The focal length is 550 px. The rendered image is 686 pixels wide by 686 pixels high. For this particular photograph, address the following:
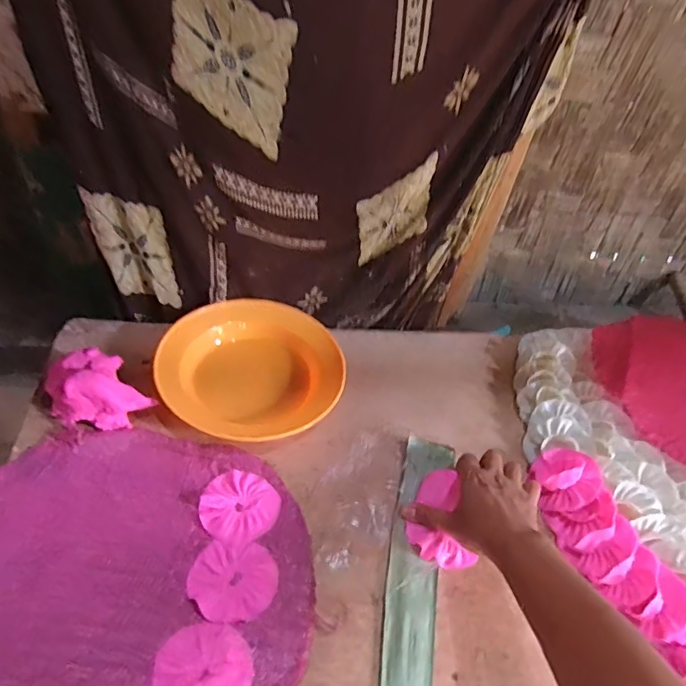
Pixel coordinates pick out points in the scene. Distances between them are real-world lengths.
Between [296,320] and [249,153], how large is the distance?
0.214 metres

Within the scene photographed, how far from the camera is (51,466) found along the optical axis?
551mm

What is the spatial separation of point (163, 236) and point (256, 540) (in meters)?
0.367

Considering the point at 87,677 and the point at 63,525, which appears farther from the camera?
the point at 63,525

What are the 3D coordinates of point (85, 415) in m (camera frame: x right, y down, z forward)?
(-0.275, 0.077, 0.582)

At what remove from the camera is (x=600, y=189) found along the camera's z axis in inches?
33.37

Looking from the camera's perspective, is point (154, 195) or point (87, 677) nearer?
point (87, 677)

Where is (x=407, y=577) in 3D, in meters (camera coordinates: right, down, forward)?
(0.062, 0.226, 0.525)

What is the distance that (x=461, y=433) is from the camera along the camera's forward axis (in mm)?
682

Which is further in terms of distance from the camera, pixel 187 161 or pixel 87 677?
pixel 187 161

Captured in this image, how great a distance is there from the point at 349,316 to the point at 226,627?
0.422m

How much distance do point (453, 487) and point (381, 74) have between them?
1.406 ft

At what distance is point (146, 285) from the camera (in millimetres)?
698

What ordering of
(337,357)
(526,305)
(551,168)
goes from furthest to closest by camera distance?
(526,305), (551,168), (337,357)

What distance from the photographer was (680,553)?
0.560 meters

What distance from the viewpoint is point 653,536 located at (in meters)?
0.569

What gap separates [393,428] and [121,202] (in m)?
0.408

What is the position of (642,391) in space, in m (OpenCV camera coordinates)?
(0.374, 0.060, 0.684)

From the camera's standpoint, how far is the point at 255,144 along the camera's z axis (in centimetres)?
57.6

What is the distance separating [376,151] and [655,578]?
52.0 centimetres

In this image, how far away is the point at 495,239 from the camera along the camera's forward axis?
2.962ft

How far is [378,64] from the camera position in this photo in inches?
21.19

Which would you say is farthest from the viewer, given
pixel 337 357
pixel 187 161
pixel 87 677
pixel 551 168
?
pixel 551 168
